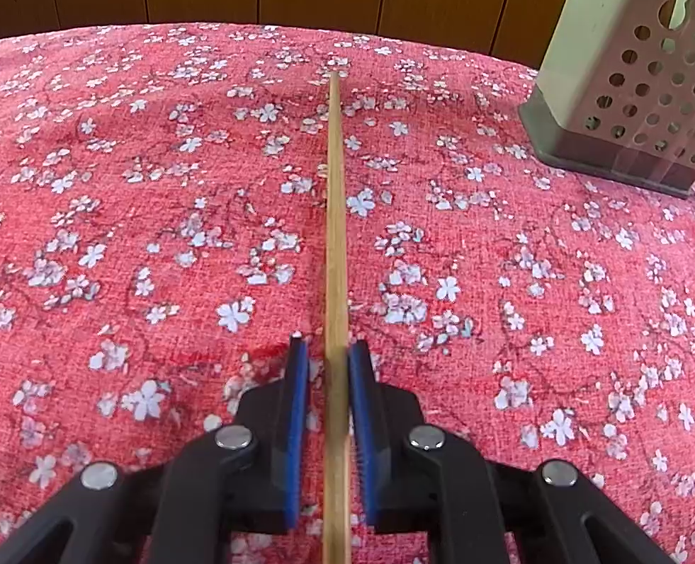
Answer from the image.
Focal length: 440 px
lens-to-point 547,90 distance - 0.204 metres
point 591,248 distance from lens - 0.175 metres
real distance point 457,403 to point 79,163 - 0.183 metres
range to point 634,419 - 0.128 metres
